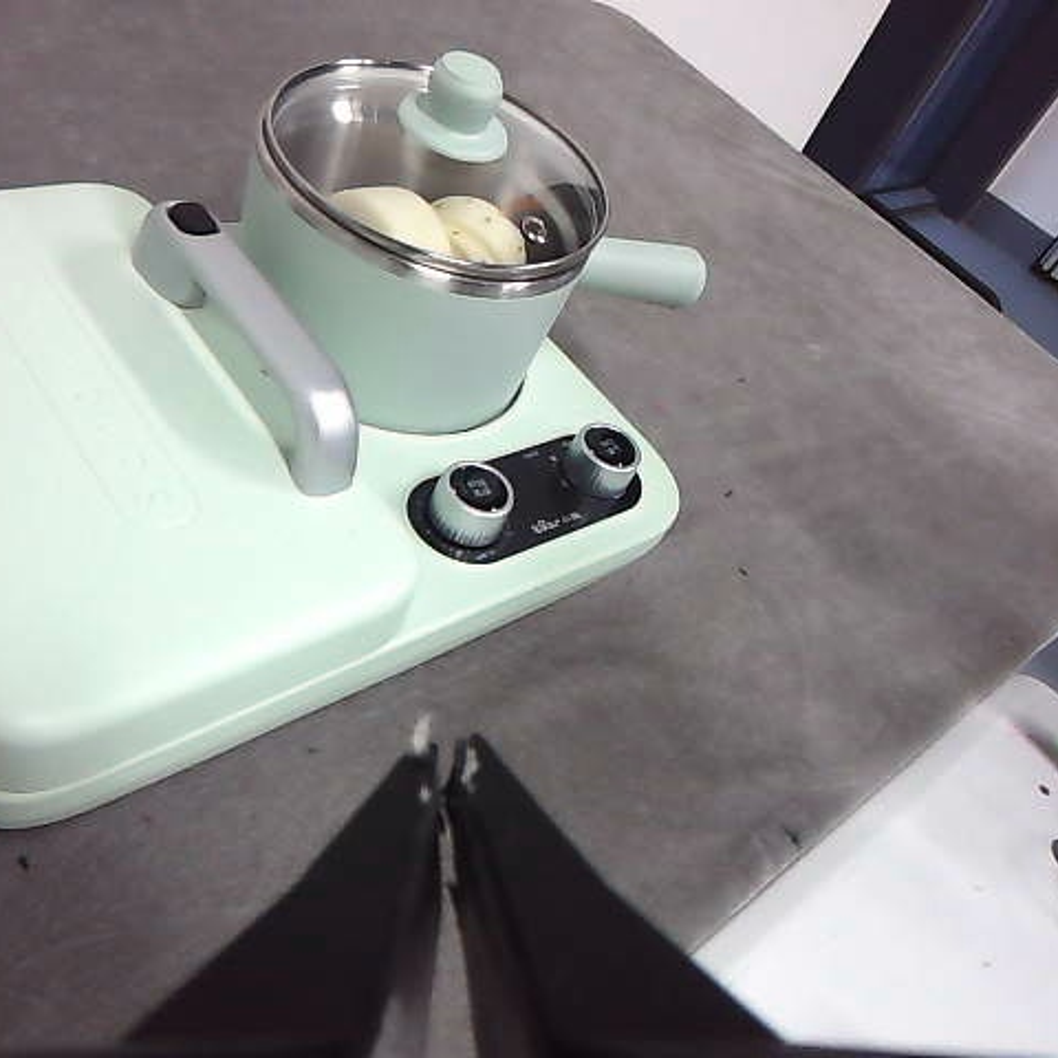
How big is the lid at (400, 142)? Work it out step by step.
True span: about 15.3 cm
Edge pixels: (292, 79), (587, 251)
Apparent span = sqrt((587 - 292)^2 + (251 - 79)^2) = 341 px
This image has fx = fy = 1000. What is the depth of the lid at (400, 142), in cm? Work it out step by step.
Distance = focal length * true span / apparent span = 1000 * 15.3 / 341 = 44.9 cm
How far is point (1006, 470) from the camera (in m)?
0.735
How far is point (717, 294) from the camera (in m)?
0.766
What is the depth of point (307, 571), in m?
0.343
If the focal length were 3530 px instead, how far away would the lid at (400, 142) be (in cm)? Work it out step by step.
Distance = focal length * true span / apparent span = 3530 * 15.3 / 341 = 158.4 cm
